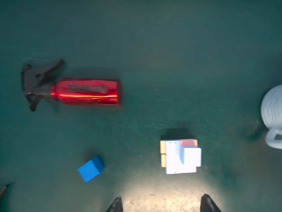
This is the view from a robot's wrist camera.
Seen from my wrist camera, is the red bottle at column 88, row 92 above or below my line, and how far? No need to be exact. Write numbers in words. up: two centimetres
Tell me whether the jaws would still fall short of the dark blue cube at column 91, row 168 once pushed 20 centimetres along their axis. no
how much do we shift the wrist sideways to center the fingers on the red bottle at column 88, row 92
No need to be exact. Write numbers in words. left: twelve centimetres
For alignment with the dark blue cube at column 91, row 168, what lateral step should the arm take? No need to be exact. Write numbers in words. left: thirteen centimetres
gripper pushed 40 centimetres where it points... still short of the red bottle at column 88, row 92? no
